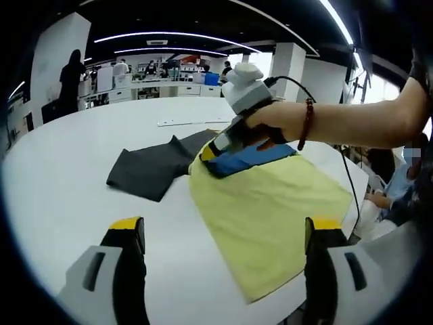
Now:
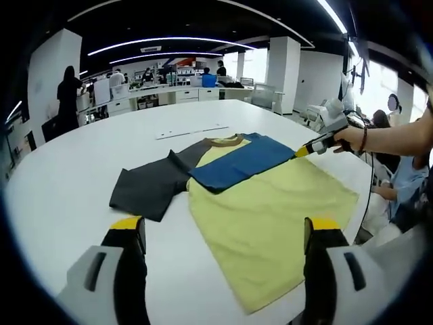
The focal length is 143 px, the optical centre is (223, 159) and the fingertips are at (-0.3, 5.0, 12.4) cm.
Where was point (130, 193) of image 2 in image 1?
[129, 173]
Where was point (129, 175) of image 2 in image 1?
[130, 156]
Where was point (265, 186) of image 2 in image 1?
[265, 177]
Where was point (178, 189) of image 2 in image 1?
[180, 172]
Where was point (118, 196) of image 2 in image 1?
[117, 174]
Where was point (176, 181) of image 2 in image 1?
[179, 164]
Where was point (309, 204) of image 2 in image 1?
[307, 198]
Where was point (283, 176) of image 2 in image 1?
[282, 170]
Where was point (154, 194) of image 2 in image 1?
[155, 175]
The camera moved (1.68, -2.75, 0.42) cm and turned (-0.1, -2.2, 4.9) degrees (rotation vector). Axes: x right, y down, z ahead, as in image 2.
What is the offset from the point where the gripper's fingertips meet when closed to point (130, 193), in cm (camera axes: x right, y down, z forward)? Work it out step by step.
Match in image 1: (129, 173)
Lens distortion: too large to triangulate
Estimated depth ≈ 23.5 cm
Right of the camera ≈ -18.4 cm
Down from the camera ≈ 6.9 cm
From the fingertips = (right, down, depth) - fingertips = (-18.4, 6.9, 23.5) - (-0.3, 5.0, 12.4) = (-18.1, 1.9, 11.1) cm
Would the fingertips close on that exact spot? no
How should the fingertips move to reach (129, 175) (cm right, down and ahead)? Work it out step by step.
Match in image 1: (130, 156)
Lens distortion: too large to triangulate
Estimated depth ≈ 27.4 cm
Right of the camera ≈ -21.2 cm
Down from the camera ≈ 3.7 cm
From the fingertips = (right, down, depth) - fingertips = (-21.2, 3.7, 27.4) - (-0.3, 5.0, 12.4) = (-20.9, -1.3, 15.0) cm
Would the fingertips close on that exact spot? no
